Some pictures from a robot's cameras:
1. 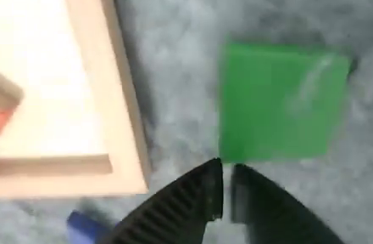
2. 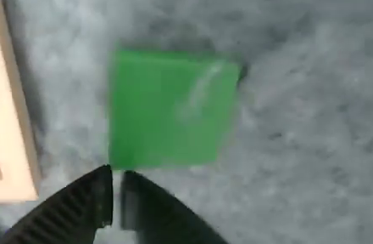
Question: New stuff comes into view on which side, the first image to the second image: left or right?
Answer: right

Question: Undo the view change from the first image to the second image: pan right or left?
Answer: left

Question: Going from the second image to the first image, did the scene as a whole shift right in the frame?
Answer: yes

